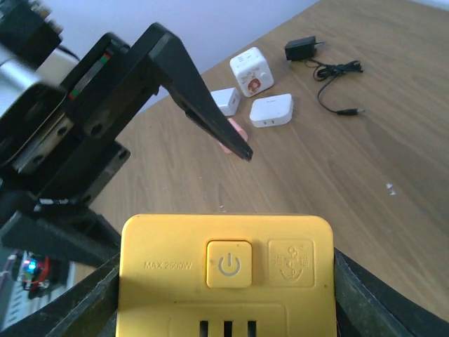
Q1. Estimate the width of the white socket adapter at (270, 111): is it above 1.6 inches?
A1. Yes

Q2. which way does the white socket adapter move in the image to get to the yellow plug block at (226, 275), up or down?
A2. Down

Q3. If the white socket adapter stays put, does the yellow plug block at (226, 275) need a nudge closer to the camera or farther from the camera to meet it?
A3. Farther

